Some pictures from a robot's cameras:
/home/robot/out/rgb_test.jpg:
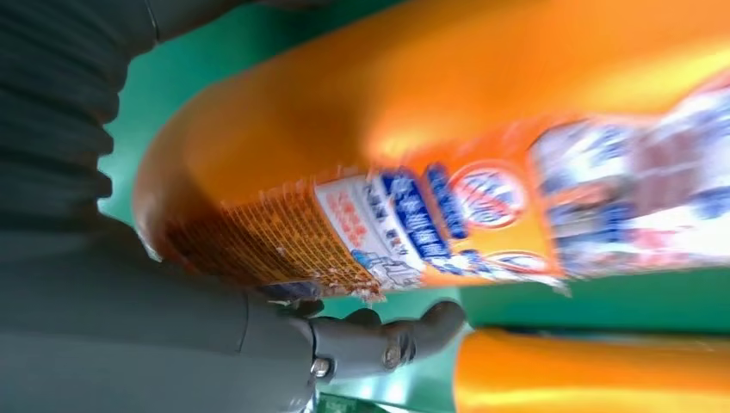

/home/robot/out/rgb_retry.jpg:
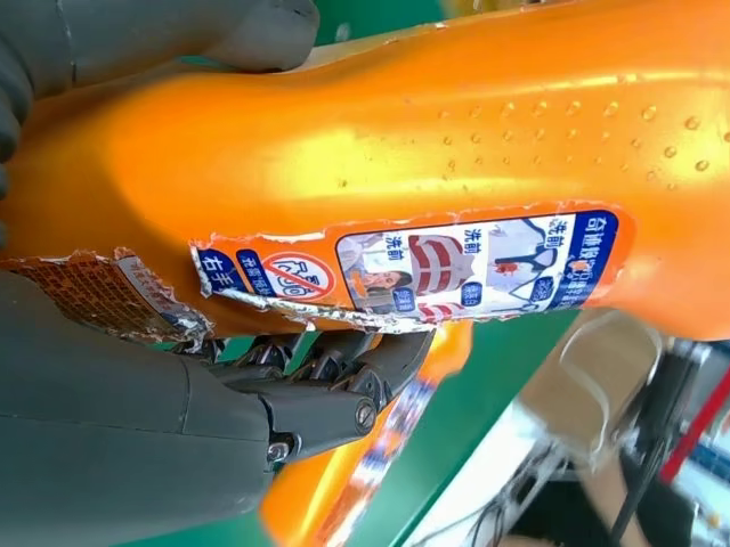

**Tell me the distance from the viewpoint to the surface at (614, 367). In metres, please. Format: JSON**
{"value_m": 0.676}

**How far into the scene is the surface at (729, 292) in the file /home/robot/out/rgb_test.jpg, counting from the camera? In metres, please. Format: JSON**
{"value_m": 0.165}

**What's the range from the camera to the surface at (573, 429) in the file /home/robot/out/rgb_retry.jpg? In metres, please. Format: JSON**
{"value_m": 0.674}

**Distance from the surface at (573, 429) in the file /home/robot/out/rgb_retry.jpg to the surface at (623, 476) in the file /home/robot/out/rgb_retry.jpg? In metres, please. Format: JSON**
{"value_m": 0.298}

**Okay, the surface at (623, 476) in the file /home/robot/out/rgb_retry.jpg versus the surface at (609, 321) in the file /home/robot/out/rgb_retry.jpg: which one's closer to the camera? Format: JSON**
{"value": "surface at (609, 321) in the file /home/robot/out/rgb_retry.jpg"}

